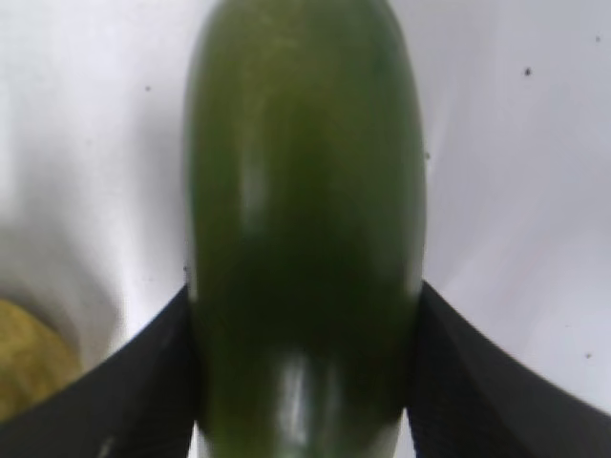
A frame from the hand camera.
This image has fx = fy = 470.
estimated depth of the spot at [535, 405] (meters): 0.067
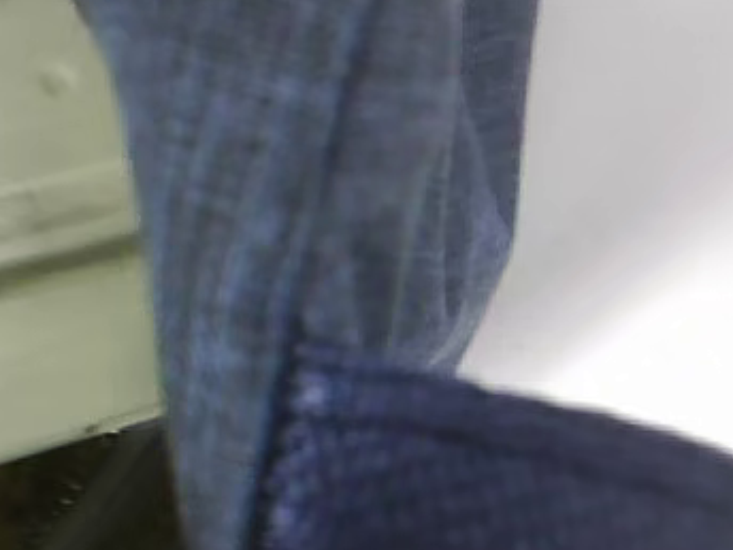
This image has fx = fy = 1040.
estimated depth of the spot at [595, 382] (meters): 0.237
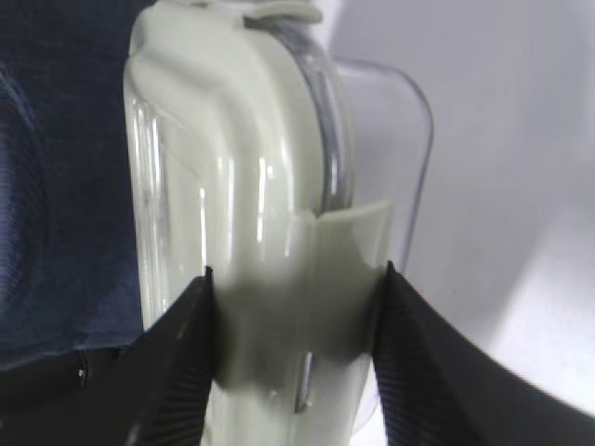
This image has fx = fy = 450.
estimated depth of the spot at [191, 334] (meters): 0.087
